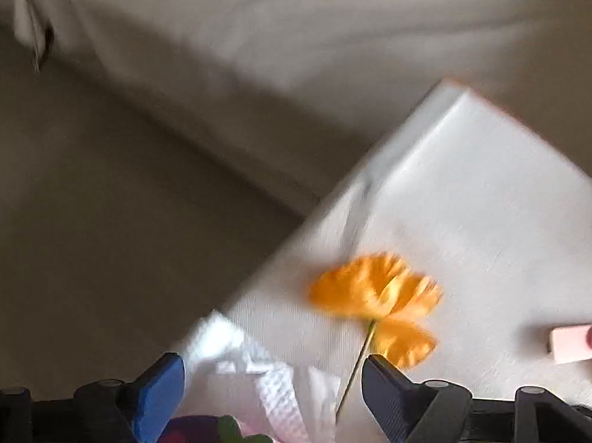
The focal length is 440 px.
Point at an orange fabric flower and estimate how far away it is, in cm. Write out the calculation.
Position in the image: (374, 287)
Edges: (311, 287), (439, 287)
Span in pixels = 439 - 311 = 128 px
Actual span ≈ 7.5 cm
Distance = focal length * actual span / span in pixels = 440 * 7.5 / 128 = 25.8 cm
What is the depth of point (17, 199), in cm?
96.5
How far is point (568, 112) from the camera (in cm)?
35.5
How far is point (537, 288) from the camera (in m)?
0.251
